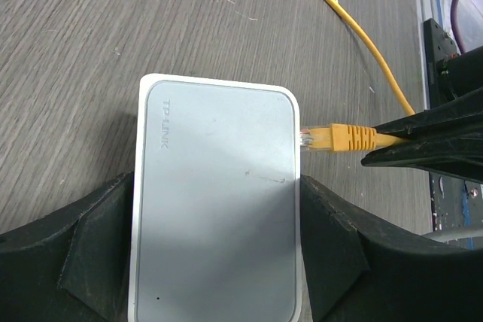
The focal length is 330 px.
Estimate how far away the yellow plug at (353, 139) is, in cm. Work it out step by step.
Real span ≈ 1.2 cm
Opposite edges: (353, 125), (353, 150)
Span in the image = 150 - 125 = 25 px
Depth = focal length × real span / span in the image = 330 × 1.2 / 25 = 15.8 cm
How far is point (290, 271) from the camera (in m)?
0.13
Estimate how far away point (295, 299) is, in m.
0.13
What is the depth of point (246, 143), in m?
0.13
